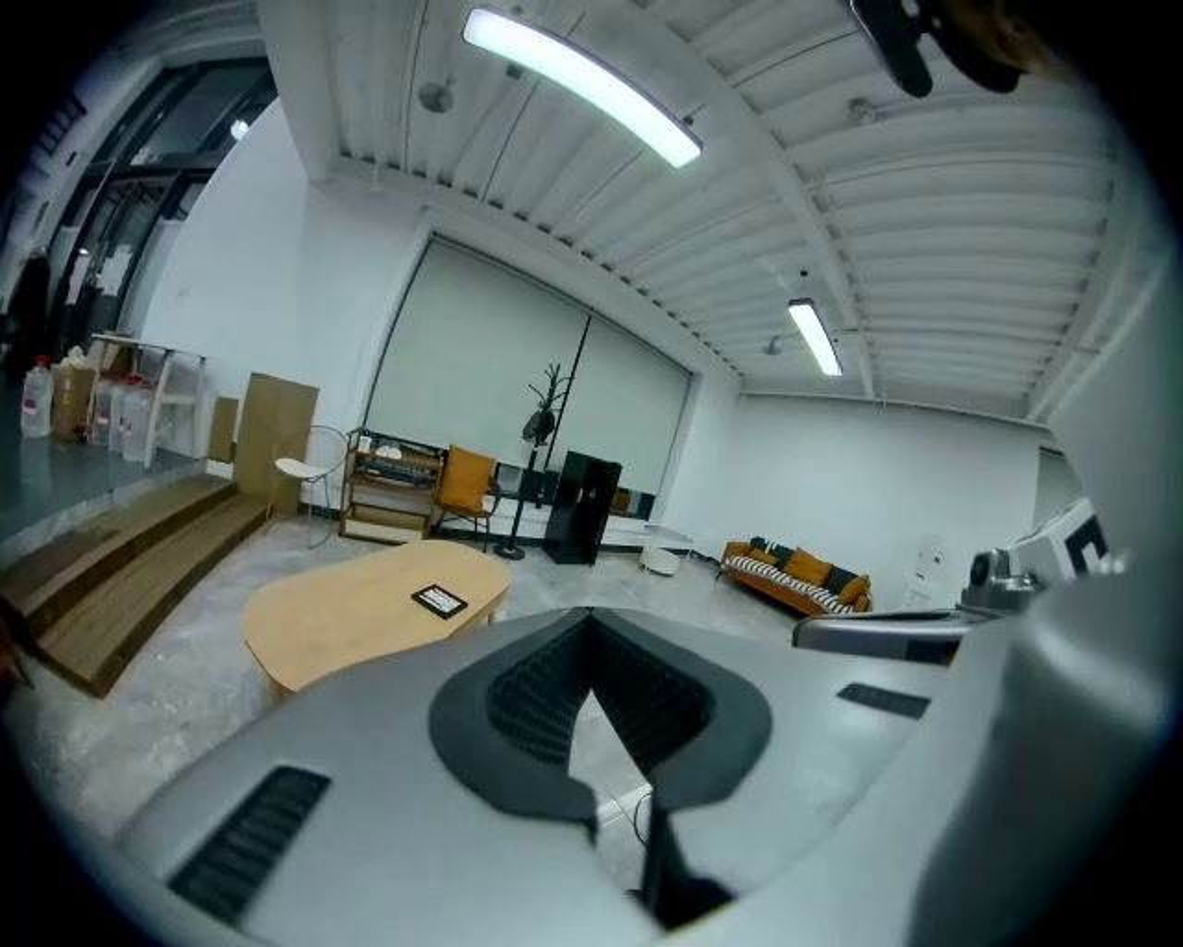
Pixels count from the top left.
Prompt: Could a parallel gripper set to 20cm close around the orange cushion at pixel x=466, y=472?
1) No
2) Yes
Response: 1

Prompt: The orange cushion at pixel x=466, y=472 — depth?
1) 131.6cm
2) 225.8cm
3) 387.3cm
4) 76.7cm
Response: 2

